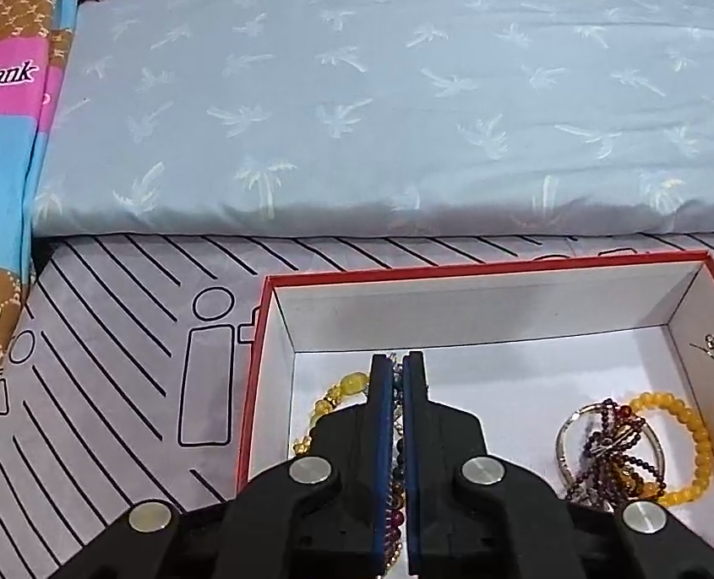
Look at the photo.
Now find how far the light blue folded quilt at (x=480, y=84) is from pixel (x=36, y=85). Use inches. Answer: 15.6 in
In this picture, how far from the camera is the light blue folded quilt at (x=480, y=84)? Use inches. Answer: 15.2 in
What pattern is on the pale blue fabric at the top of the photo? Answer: It has a scattered pattern of pale palm trees.
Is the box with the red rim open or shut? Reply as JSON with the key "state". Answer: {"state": "open"}
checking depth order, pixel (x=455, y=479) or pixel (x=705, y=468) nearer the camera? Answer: pixel (x=455, y=479)
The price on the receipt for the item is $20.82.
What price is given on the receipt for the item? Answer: $20.82
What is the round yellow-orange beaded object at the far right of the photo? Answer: A beaded bracelet
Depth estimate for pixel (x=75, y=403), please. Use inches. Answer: 10.7 in
